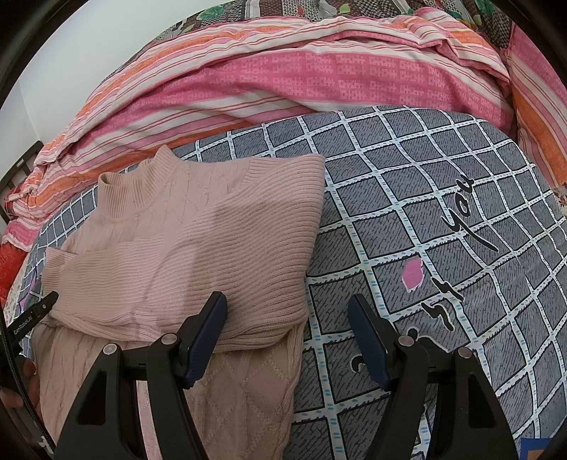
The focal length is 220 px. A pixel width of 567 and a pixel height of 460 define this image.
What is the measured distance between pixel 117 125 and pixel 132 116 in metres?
0.04

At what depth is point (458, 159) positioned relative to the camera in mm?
158

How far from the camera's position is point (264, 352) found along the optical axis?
0.10m

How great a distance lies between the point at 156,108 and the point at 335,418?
37.3 centimetres

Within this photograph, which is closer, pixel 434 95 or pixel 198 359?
pixel 198 359

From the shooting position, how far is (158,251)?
0.497 ft

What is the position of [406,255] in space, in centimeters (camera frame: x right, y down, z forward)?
(7.8, 0.9, 12.9)

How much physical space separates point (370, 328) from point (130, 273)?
174mm

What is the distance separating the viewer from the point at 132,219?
206 mm

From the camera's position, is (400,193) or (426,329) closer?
(426,329)

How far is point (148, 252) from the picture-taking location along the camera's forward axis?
155 millimetres

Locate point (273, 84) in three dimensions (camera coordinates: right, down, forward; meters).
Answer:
(-0.017, -0.184, 0.207)

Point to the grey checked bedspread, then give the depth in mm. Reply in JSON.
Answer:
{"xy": [407, 197], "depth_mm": 153}

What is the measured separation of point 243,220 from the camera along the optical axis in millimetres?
144

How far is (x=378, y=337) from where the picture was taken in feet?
0.25

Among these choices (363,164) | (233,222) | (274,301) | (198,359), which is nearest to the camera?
(198,359)

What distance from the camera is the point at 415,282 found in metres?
0.12

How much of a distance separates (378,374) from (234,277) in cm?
8.8
